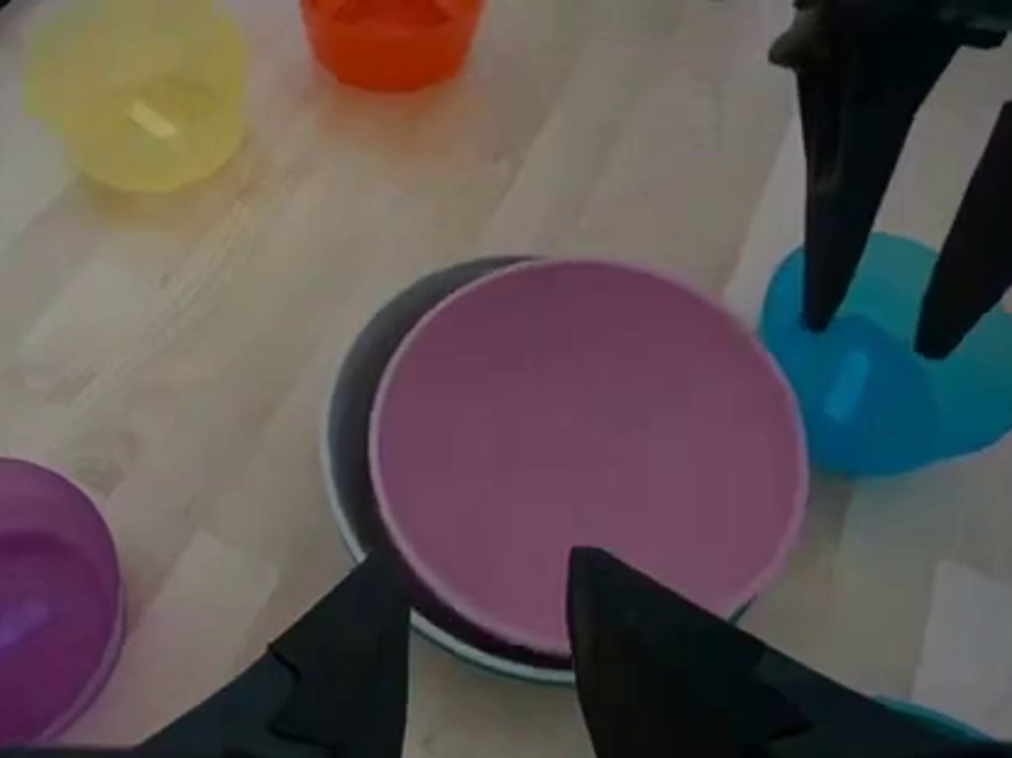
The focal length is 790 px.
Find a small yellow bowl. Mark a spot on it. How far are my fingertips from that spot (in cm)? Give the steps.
Where the fingertips would meet: at (494, 586), depth ≈ 11.0 cm
Small yellow bowl: at (135, 64), depth ≈ 44.8 cm
Forward = object depth - fingertip depth = 44.8 - 11.0 = 33.8 cm
Right of the fingertips ≈ -17.3 cm
Down from the fingertips ≈ -23.8 cm
Straight-line distance = √(forward² + right² + down²) = √(33.8² + (-17.3)² + (-23.8)²) = 44.8 cm
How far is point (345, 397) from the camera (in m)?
0.278
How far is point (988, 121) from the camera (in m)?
0.469
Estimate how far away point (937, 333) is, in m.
0.209
